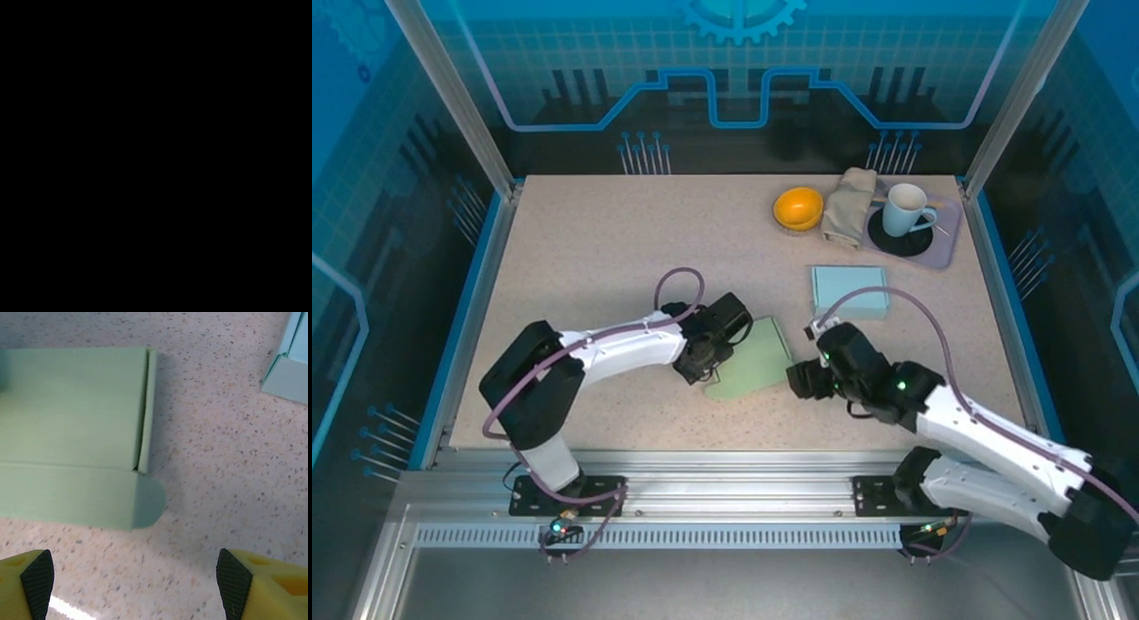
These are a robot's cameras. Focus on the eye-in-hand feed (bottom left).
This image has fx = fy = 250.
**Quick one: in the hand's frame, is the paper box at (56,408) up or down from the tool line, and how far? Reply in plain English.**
Target offset 0.027m up.

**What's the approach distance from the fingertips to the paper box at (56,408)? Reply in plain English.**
Approx. 0.130m.

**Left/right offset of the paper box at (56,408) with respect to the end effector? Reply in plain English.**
0.061m to the left or so.

